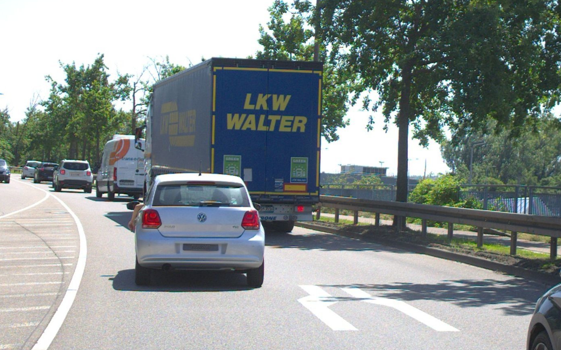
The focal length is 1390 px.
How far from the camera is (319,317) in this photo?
1459cm

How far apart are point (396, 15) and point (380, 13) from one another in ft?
10.2

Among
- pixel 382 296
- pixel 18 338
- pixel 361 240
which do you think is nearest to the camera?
pixel 18 338

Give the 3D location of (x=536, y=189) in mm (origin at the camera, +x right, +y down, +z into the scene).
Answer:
(6283, 347, 34117)

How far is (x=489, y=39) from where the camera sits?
29.9 m

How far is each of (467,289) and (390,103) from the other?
17.3 m

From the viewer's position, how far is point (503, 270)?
863 inches

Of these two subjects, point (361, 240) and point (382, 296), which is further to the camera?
point (361, 240)

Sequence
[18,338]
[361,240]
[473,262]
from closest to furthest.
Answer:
1. [18,338]
2. [473,262]
3. [361,240]

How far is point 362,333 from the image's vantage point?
1315 cm

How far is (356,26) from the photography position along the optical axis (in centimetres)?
3190

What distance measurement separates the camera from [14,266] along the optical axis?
20.5 meters

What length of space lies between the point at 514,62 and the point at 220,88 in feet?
21.8

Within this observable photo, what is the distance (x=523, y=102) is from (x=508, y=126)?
8.66 ft

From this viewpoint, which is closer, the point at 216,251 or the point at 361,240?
the point at 216,251

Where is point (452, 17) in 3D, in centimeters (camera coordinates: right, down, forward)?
(382, -348, 3086)

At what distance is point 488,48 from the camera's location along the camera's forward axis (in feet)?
97.6

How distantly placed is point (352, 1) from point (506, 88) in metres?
4.01

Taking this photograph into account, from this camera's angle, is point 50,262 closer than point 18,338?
No

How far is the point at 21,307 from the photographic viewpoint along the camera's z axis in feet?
48.4

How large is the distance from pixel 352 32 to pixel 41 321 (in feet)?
64.0

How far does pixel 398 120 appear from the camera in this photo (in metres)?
31.7

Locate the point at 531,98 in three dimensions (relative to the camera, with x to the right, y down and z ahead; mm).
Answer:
(5859, -1771, 32496)
